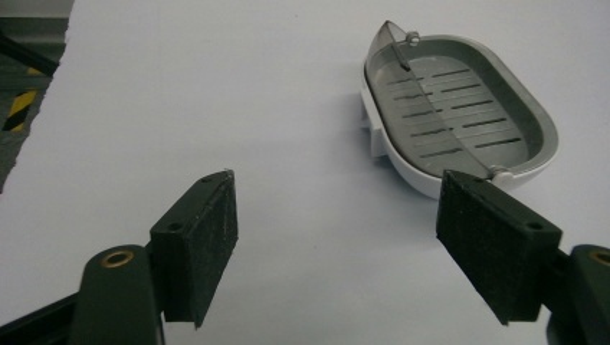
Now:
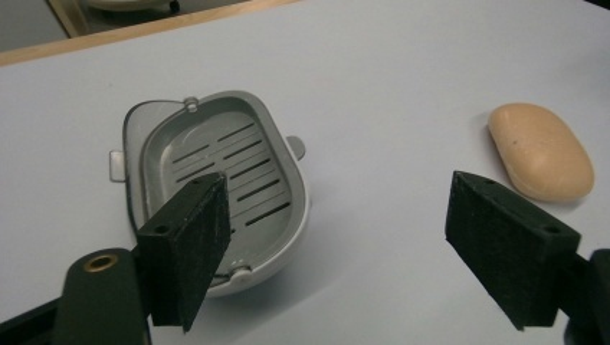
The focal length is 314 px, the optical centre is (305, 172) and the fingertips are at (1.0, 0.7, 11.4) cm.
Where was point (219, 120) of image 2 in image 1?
[432, 60]
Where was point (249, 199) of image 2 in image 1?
[476, 127]
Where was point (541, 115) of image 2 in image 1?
out of view
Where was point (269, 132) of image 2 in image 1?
[504, 75]
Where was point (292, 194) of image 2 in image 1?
[540, 133]
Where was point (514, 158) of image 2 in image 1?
out of view
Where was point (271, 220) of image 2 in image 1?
[503, 148]
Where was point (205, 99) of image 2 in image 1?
[426, 38]
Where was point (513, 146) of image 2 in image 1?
out of view
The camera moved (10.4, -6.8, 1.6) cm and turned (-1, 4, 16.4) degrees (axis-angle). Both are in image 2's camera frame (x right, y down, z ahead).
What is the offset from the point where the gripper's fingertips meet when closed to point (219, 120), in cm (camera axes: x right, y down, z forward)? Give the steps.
Same point in image 1: (432, 60)
Lens distortion: small
With the camera's turn undone = (432, 60) rotated by (1, -4, -16.4) degrees = (372, 28)
Parallax in x = 372 - 219 = 153 px
Pixels from centre = 372 - 305 = 67 px
Depth = (focal length * move right - pixels from centre * move ahead) / parallax = (314 * 10.4 - 67 * 1.6) / 153 = (3265.6 - 107.2) / 153 = 3158.4 / 153 = 20.6 cm
Right of the camera = (x - centre x) * depth / focal length = (219 - 305) * 20.6 / 314 = -5.6 cm
Down from the camera = (y - centre y) * depth / focal length = (120 - 172) * 20.6 / 314 = -3.4 cm
From the fingertips = (right, down, depth) - fingertips = (-5.6, -3.4, 20.6) - (1.0, 0.7, 11.4) = (-6.6, -4.1, 9.2) cm
Would closing now pinch that exact spot? no
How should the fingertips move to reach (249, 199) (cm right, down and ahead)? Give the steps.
Same point in image 1: (476, 127)
Lens distortion: small
With the camera's turn undone = (476, 127) rotated by (1, -4, -16.4) degrees = (430, 81)
Parallax in x = 430 - 249 = 181 px
Pixels from centre = 430 - 305 = 125 px
Depth = (focal length * move right - pixels from centre * move ahead) / parallax = (314 * 10.4 - 125 * 1.6) / 181 = (3265.6 - 200) / 181 = 3065.6 / 181 = 16.9 cm
Right of the camera = (x - centre x) * depth / focal length = (249 - 305) * 16.9 / 314 = -3.0 cm
Down from the camera = (y - centre y) * depth / focal length = (199 - 172) * 16.9 / 314 = 1.5 cm
From the fingertips = (right, down, depth) - fingertips = (-3.0, 1.5, 16.9) - (1.0, 0.7, 11.4) = (-4.0, 0.8, 5.5) cm
Would closing now pinch that exact spot? no
